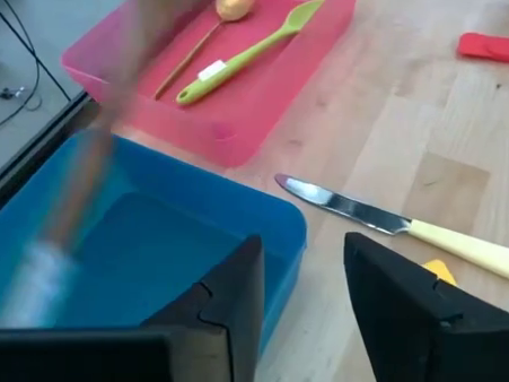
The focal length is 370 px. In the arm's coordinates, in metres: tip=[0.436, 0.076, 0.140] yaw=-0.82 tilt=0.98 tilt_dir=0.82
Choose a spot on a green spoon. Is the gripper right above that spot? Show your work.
Green spoon: pixel (220, 71)
Where the gripper would land: (307, 349)
Offset right in the image ~ -0.067 m
Offset up in the image ~ 0.245 m
Image right, in the arm's axes = (cos(yaw), sin(yaw)) = (cos(-0.82), sin(-0.82)) = (0.682, -0.731)
Image up, in the arm's axes = (-sin(yaw), cos(yaw)) = (0.731, 0.682)
Move = offset right * image right + offset up * image up = -0.067 * (0.682, -0.731) + 0.245 * (0.731, 0.682) = (0.133, 0.216) m
Goal = tip + move = (0.436, 0.076) + (0.133, 0.216) = (0.569, 0.292) m
Length of the move = sqrt(0.133**2 + 0.216**2) = 0.254 m
Lined up (within 0.02 m)? 0.254 >= 0.02, so no
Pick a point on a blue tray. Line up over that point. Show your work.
Blue tray: pixel (172, 217)
Where the gripper would land: (307, 349)
Offset right in the image ~ -0.100 m
Offset up in the image ~ 0.098 m
Image right, in the arm's axes = (cos(yaw), sin(yaw)) = (cos(-0.82), sin(-0.82)) = (0.682, -0.731)
Image up, in the arm's axes = (-sin(yaw), cos(yaw)) = (0.731, 0.682)
Move = offset right * image right + offset up * image up = -0.100 * (0.682, -0.731) + 0.098 * (0.731, 0.682) = (0.003, 0.140) m
Goal = tip + move = (0.436, 0.076) + (0.003, 0.140) = (0.439, 0.216) m
Length of the move = sqrt(0.003**2 + 0.140**2) = 0.140 m
Lined up before the move (within 0.02 m)? 0.140 >= 0.02, so no
